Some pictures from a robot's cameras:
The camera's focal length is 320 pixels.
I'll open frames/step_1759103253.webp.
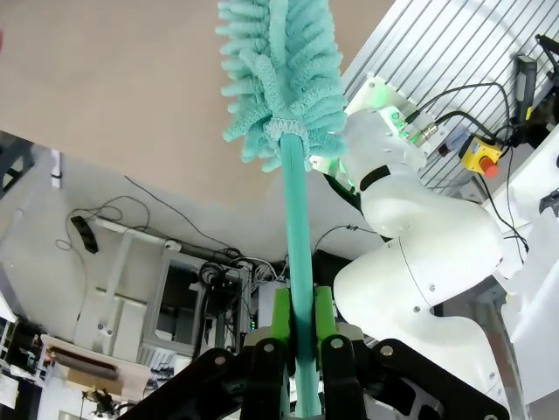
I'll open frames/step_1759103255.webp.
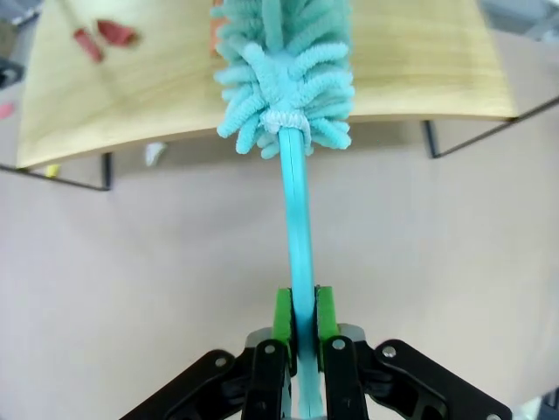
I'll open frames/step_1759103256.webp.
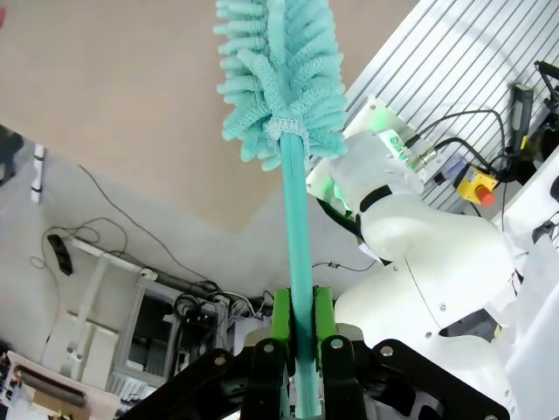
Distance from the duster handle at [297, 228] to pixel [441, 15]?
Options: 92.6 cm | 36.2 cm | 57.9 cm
57.9 cm
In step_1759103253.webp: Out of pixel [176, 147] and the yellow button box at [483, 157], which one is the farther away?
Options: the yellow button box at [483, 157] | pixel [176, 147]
the yellow button box at [483, 157]
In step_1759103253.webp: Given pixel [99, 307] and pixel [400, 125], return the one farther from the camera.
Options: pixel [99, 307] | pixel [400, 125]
pixel [99, 307]
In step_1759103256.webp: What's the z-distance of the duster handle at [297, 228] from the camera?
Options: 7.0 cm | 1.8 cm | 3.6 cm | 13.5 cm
13.5 cm
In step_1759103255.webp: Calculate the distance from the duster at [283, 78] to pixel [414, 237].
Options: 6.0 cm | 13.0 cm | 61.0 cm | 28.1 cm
28.1 cm
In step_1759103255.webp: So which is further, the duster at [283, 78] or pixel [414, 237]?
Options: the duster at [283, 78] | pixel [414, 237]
pixel [414, 237]
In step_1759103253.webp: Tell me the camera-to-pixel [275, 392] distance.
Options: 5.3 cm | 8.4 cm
8.4 cm
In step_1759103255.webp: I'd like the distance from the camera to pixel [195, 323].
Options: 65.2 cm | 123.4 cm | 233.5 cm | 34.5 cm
34.5 cm
